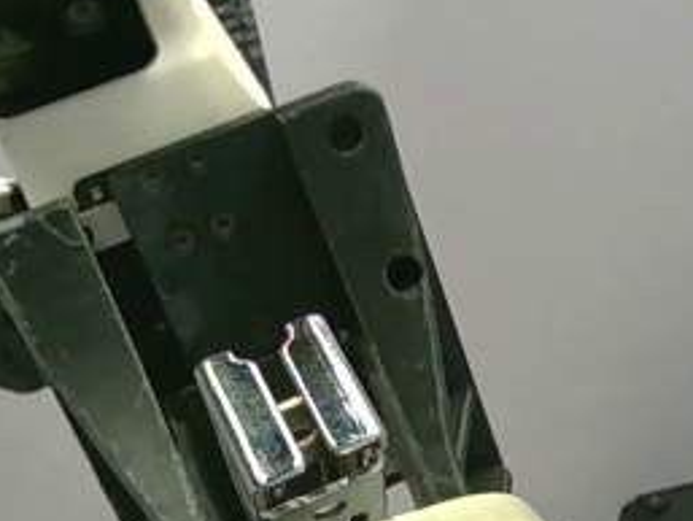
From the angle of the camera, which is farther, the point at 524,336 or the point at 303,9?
the point at 524,336

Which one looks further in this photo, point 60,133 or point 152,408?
point 60,133

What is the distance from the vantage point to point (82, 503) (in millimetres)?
813

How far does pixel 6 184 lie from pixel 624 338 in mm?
562

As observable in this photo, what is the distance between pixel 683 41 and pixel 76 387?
0.675 m

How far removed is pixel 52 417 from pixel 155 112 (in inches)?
23.55

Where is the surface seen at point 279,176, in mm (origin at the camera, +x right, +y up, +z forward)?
(-14, 17, 238)

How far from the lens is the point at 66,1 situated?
22.0cm

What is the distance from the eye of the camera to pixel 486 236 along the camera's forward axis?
804 mm

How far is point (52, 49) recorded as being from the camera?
0.226 m

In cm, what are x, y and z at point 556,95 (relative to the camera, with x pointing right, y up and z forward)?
(15.3, 11.7, 78.8)

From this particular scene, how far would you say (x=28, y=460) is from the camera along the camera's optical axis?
2.624ft

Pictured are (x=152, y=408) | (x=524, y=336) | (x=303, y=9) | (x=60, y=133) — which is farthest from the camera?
(x=524, y=336)

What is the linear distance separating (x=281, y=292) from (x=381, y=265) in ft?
0.091

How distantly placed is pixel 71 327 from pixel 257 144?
0.056m

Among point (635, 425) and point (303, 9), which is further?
point (635, 425)

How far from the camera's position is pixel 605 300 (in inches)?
32.64

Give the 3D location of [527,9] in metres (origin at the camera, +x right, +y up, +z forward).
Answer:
(0.127, 0.173, 0.771)

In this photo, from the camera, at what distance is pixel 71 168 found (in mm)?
240

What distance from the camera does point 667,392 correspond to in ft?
2.804

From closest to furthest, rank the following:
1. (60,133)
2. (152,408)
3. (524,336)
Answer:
(152,408) → (60,133) → (524,336)

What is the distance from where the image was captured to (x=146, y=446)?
8.33 inches

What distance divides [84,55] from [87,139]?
0.018 metres
